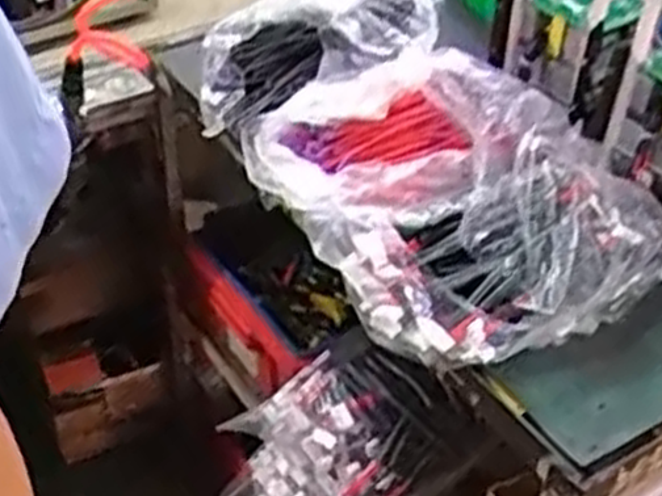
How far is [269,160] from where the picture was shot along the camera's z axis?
3.416ft

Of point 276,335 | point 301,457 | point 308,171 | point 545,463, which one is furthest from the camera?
point 276,335

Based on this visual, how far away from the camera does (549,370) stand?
3.037 feet

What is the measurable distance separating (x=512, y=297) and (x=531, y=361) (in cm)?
7.8

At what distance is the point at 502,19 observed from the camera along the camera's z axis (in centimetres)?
114.8

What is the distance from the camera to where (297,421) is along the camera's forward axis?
114.8 cm

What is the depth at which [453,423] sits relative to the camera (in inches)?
45.70

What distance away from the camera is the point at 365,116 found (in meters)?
1.080

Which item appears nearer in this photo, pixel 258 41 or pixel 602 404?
pixel 602 404

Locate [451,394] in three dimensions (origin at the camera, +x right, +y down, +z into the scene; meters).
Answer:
(0.133, 0.162, 1.147)

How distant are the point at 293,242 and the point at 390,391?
379 mm

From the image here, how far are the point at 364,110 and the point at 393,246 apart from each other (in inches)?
9.18

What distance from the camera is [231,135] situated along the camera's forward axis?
43.65 inches

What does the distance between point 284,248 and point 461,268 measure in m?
0.585

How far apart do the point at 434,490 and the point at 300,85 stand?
48.1cm

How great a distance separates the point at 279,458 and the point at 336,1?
1.727ft

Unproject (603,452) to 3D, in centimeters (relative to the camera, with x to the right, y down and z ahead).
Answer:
(22.3, 16.7, 84.3)

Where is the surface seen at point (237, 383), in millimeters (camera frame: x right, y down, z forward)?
(-129, 187, 1427)

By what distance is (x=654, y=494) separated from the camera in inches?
34.45

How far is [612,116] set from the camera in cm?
103.6

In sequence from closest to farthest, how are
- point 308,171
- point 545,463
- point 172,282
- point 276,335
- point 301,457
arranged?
point 545,463
point 308,171
point 301,457
point 276,335
point 172,282

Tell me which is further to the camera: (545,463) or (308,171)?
(308,171)

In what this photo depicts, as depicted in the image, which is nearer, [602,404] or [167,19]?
[602,404]
